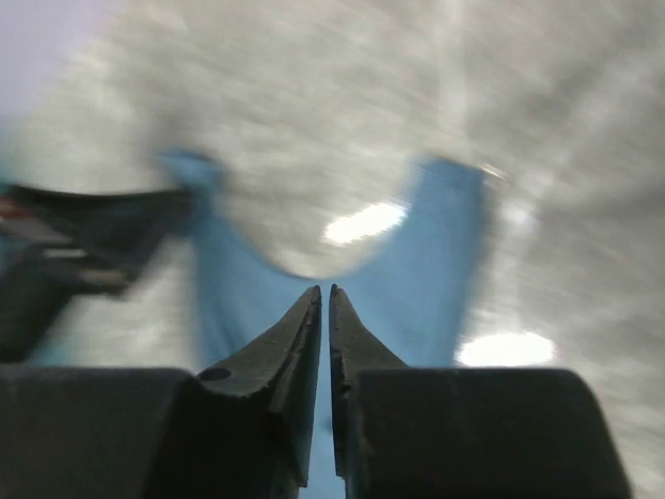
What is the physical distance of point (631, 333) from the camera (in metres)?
0.19

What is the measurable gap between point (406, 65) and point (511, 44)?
0.06 metres

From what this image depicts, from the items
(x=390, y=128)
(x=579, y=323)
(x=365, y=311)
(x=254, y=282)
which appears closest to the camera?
(x=579, y=323)

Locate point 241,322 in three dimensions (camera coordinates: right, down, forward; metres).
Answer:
(-0.073, 0.058, 0.338)

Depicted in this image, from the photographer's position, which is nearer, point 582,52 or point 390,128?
point 582,52

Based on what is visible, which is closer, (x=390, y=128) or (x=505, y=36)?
(x=505, y=36)

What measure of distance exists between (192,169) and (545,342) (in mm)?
277

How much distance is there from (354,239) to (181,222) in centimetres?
13.3

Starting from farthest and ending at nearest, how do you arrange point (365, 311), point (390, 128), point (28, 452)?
1. point (365, 311)
2. point (390, 128)
3. point (28, 452)

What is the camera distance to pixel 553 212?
20.1 centimetres

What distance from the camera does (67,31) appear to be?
376mm

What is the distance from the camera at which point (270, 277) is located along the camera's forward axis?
1.023 ft

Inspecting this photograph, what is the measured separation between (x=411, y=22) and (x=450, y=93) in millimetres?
44

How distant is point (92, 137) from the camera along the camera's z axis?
1.334ft

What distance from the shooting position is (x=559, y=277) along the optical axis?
0.20 m

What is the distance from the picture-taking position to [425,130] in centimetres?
22.8

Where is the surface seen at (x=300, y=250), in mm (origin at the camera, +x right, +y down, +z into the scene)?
(-22, 1, 292)

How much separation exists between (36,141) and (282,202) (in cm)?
35.6

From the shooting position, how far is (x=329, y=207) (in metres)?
0.27

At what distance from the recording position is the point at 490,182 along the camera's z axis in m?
0.21

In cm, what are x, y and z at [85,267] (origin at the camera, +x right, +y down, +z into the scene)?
(-15.6, 1.2, 26.6)

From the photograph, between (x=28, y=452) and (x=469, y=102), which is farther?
(x=469, y=102)
